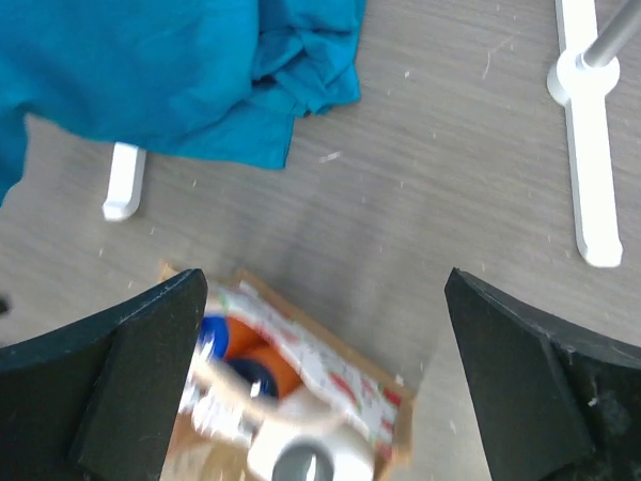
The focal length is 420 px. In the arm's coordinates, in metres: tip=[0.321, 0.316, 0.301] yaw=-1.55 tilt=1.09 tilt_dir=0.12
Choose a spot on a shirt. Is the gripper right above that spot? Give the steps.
Shirt: pixel (134, 53)
Where the gripper would land: (378, 305)
Error right in the image ~ -0.187 m
Error up in the image ~ 0.199 m
Image right, in the arm's axes = (cos(yaw), sin(yaw)) = (cos(-1.55), sin(-1.55)) = (0.021, -1.000)
Image up, in the arm's axes = (-sin(yaw), cos(yaw)) = (1.000, 0.021)
Move = error right * image right + error up * image up = -0.187 * (0.021, -1.000) + 0.199 * (1.000, 0.021) = (0.195, 0.191) m
Target = tip + move = (0.321, 0.316) + (0.195, 0.191) = (0.516, 0.507) m
Distance to move = sqrt(0.195**2 + 0.191**2) = 0.273 m
Lined up (within 0.02 m)? 0.273 >= 0.02, so no
